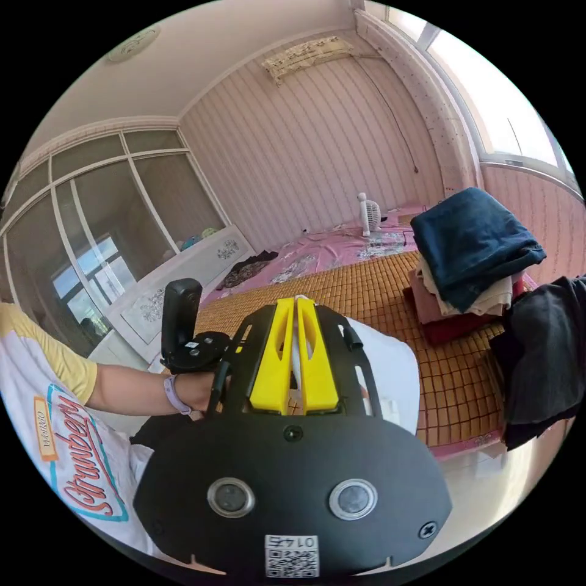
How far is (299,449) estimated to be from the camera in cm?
3.9

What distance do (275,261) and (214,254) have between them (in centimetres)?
81.8

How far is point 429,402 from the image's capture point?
0.947ft

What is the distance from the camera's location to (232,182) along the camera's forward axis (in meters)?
1.97

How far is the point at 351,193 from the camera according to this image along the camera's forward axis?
1773mm

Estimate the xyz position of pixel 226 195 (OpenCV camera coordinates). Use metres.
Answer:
(-0.967, -1.470, 2.093)

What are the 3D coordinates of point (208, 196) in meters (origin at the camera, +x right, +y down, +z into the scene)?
(-1.266, -1.486, 2.090)

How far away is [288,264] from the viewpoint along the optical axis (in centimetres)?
151.9

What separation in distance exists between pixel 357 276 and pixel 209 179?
2.51 metres

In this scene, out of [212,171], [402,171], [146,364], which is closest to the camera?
[146,364]

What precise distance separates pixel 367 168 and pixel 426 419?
7.347 ft

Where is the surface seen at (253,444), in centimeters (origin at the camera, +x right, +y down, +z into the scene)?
(-1.3, 4.5, 4.0)

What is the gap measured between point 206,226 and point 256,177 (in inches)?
38.82

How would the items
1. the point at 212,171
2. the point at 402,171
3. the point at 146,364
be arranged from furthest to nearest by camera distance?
the point at 212,171 > the point at 402,171 > the point at 146,364

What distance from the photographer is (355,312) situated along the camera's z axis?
0.67 meters

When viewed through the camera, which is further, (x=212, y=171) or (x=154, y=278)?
(x=212, y=171)

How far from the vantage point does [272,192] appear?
6.513ft

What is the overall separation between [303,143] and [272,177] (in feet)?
1.93

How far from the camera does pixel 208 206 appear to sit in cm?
213.6

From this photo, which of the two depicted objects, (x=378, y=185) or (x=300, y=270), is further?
(x=378, y=185)

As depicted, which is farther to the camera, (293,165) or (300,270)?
(293,165)

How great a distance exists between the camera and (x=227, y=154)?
5.674 feet

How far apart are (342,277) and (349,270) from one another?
0.241 feet
